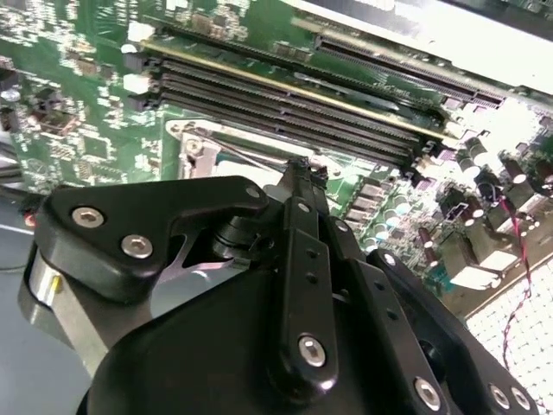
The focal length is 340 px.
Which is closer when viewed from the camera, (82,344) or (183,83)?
(82,344)

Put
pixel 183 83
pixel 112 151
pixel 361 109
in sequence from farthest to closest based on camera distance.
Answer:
pixel 112 151 → pixel 183 83 → pixel 361 109

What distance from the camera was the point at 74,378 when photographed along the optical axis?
7.78 inches

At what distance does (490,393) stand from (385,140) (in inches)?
4.94

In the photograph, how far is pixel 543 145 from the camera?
0.577ft

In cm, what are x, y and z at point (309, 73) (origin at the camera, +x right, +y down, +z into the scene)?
(1.6, -6.0, 15.4)

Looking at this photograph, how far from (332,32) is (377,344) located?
7.3 centimetres

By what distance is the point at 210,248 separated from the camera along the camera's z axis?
0.107 meters

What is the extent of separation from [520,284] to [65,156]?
0.279m

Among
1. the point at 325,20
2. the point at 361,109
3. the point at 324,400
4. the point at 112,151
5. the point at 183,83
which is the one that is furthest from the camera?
the point at 112,151

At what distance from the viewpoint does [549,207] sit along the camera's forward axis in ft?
0.601

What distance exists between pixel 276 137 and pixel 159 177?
0.080 metres

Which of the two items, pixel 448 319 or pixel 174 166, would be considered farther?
pixel 174 166

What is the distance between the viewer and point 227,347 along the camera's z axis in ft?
0.208

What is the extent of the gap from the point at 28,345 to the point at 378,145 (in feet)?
0.767

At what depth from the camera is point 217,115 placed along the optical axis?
17.5 cm

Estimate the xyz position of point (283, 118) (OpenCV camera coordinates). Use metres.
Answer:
(0.004, -0.044, 0.173)

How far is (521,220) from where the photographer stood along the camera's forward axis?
19.2cm

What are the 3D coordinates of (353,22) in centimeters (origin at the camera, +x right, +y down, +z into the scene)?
(1.9, -4.4, 8.1)

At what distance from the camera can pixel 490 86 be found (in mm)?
87

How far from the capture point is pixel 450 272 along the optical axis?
0.215 m

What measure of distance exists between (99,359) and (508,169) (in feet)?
0.666

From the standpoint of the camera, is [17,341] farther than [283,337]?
Yes
